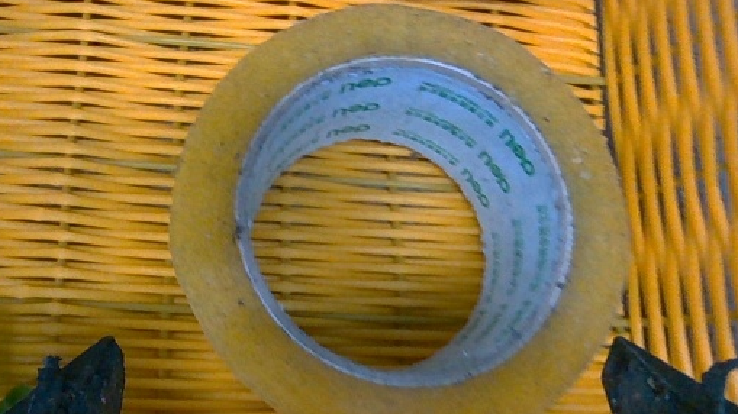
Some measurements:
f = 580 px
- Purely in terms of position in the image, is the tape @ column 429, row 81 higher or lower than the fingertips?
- In the image, the tape @ column 429, row 81 appears higher than the fingertips.
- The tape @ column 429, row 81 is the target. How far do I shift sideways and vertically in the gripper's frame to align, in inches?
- The gripper should go 0.9 in to the right and 1.2 in up.
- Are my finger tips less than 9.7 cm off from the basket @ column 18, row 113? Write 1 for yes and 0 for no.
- 0
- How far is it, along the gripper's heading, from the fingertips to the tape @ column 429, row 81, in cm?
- 7.4 cm.
